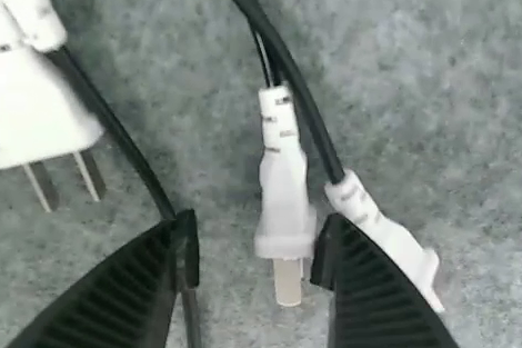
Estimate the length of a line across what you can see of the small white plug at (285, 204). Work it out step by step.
Real size ≈ 5.7 cm
Opposite edges: (283, 305), (289, 91)
Apparent size = √((289 - 283)² + (305 - 91)²) = 214 px
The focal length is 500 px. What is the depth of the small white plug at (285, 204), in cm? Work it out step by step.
Distance = focal length × real size / apparent size = 500 × 5.7 / 214 = 13.3 cm
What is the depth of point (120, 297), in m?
0.10
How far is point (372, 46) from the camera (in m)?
0.13
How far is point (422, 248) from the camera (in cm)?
15.2
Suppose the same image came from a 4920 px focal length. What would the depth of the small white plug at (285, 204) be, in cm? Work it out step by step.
Distance = focal length × real size / apparent size = 4920 × 5.7 / 214 = 131.0 cm
